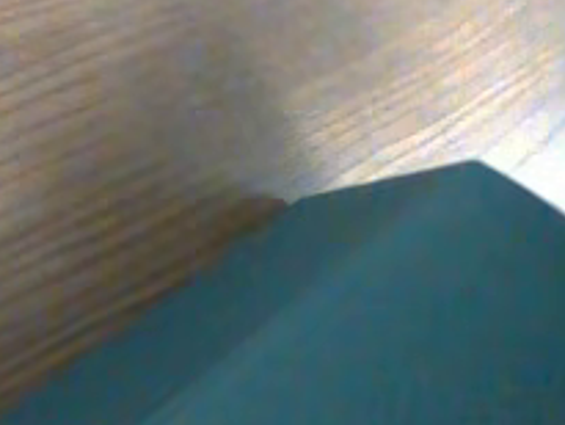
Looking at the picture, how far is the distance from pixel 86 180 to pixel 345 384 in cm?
11.3

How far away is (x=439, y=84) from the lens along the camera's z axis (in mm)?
411

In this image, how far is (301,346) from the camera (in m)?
0.224

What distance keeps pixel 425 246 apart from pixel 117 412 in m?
0.097

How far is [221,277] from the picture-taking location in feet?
0.953

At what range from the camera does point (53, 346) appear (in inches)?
10.45

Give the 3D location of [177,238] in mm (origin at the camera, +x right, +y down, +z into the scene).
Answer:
(-36, 9, 302)

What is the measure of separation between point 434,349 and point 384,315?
1.6cm

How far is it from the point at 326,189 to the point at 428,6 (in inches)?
4.38

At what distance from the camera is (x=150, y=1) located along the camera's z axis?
12.09 inches

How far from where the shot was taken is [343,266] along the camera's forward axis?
249mm

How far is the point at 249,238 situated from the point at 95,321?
6.9 cm

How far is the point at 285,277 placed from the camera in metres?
0.260

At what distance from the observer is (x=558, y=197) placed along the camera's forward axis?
468 millimetres

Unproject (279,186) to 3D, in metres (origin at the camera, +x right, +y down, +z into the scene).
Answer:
(-0.002, -0.009, 0.338)

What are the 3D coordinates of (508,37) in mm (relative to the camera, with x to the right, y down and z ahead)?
(109, -85, 453)

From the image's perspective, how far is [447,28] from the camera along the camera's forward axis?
1.379ft
